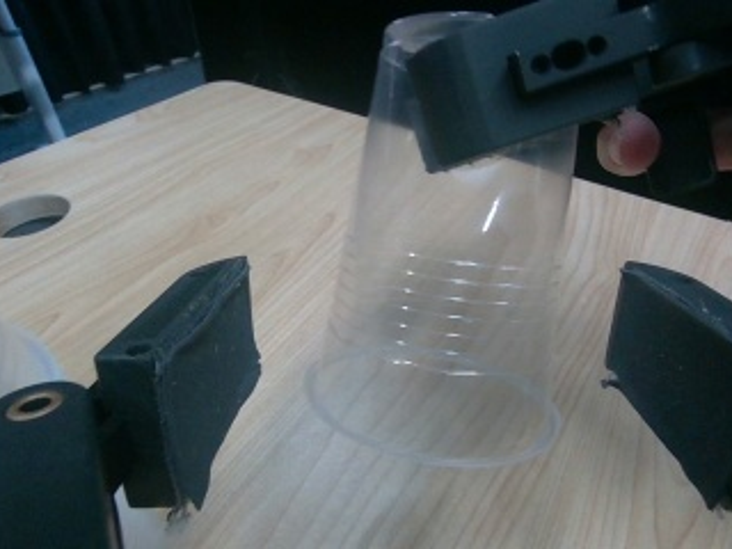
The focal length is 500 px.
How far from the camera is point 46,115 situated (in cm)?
149.3

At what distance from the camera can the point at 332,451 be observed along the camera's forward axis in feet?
0.654

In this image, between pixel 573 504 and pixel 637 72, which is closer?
pixel 637 72

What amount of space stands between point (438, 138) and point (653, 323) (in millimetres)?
53

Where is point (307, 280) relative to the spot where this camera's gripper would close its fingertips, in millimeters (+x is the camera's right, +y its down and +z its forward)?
(-47, -4, 166)

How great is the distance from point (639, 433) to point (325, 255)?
184 millimetres

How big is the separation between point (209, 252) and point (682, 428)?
0.871ft

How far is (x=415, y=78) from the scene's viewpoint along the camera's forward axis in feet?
0.327

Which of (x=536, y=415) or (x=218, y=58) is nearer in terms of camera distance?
(x=536, y=415)

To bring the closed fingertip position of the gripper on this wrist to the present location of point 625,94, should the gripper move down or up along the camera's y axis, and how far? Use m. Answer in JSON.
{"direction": "up", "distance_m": 0.041}

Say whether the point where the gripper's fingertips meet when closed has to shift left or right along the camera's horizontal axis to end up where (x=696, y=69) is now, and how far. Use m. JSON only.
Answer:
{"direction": "right", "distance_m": 0.044}

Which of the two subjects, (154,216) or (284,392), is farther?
(154,216)

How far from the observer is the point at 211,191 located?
1.158 ft

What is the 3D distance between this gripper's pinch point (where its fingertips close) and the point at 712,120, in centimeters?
10.6

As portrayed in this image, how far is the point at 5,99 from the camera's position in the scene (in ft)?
5.914

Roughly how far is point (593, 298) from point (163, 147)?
338 mm

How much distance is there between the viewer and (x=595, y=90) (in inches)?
3.54

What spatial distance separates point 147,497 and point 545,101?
0.300 feet

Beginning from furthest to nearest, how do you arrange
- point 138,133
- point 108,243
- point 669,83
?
point 138,133 > point 108,243 > point 669,83

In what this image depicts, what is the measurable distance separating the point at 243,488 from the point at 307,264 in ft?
0.439

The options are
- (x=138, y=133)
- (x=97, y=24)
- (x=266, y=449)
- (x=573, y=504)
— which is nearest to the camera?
(x=573, y=504)

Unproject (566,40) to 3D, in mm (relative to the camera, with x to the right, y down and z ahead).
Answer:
(36, -43, 88)

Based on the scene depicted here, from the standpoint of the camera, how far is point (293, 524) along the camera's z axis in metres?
0.178

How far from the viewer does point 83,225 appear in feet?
1.057

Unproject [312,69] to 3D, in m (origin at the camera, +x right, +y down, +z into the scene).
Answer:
(-0.140, -0.538, 1.309)

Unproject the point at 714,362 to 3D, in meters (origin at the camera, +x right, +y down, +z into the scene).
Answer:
(0.053, 0.013, 0.073)

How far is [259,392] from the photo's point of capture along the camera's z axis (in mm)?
222
